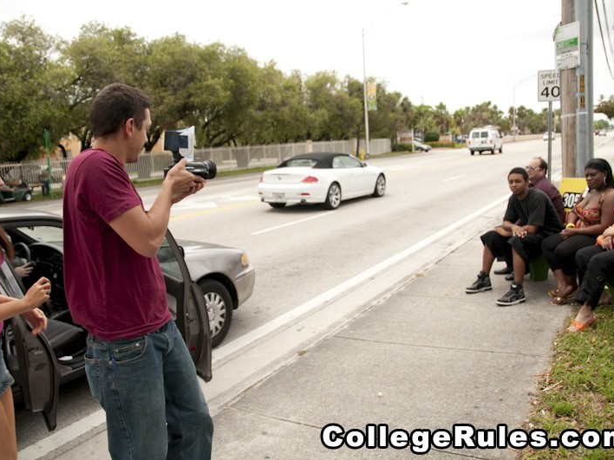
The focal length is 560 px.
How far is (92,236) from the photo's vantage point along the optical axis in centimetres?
203

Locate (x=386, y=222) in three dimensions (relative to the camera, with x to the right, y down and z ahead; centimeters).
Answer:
(172, -17, 1216)

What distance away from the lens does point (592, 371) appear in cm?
398

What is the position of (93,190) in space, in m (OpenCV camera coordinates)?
(-0.75, -0.14, 1.96)

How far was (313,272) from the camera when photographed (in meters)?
7.90

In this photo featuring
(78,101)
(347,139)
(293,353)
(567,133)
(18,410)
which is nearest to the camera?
(18,410)

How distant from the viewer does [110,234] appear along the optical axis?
204cm

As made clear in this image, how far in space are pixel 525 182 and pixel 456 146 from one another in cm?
6998

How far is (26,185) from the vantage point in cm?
2297

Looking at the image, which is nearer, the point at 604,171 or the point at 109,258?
the point at 109,258

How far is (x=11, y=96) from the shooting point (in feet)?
69.4

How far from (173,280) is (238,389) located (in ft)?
3.24

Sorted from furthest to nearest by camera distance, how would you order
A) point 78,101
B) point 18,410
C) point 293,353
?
point 78,101 > point 293,353 > point 18,410

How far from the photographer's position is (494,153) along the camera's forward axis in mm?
45422

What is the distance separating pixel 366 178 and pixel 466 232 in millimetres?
5672

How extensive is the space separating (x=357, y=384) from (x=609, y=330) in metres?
2.26

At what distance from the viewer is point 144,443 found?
2.19 m

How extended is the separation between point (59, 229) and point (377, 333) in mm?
2954

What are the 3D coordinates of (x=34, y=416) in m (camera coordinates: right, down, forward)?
(-1.98, 1.35, 4.01)

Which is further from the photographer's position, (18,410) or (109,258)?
(18,410)

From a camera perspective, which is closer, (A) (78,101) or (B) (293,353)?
(B) (293,353)

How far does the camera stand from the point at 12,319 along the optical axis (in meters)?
3.04

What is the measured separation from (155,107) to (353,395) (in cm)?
2704
